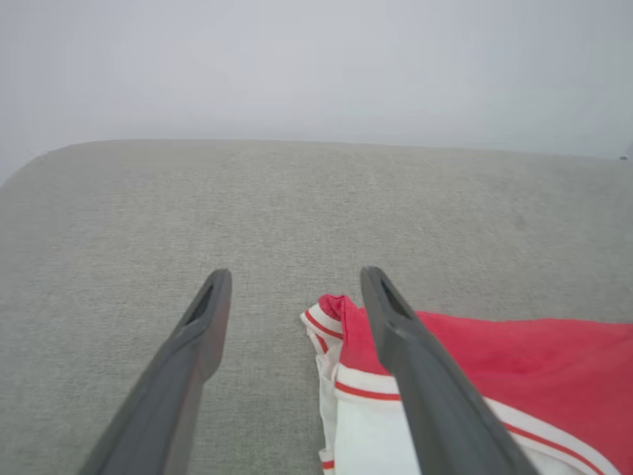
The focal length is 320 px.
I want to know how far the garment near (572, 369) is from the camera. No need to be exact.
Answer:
Maybe 8 in.
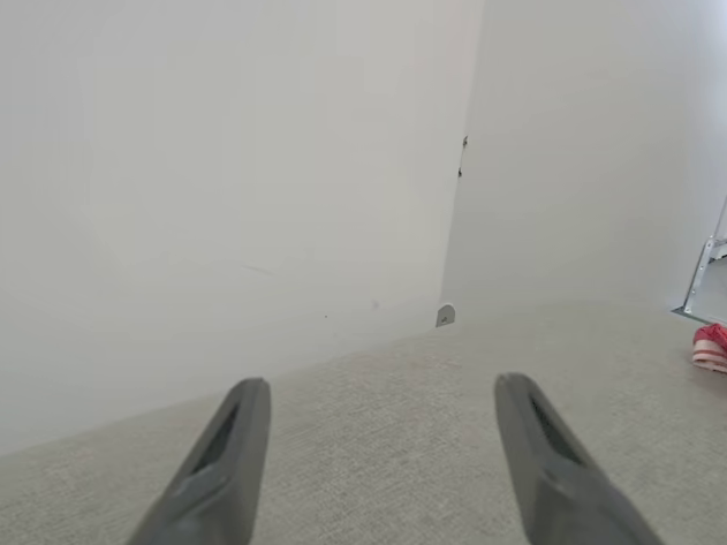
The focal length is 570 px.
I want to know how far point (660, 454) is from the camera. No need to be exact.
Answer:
Maybe 11 in.
